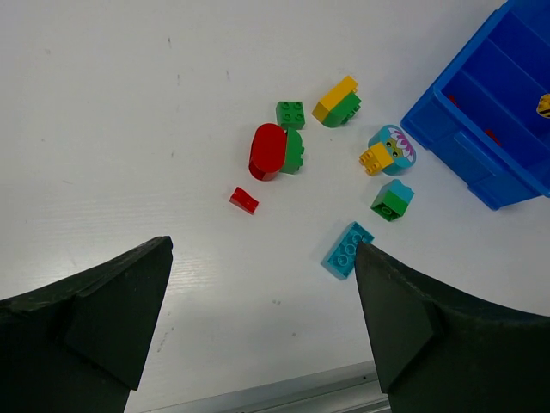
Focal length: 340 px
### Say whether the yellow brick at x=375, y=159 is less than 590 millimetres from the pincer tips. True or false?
true

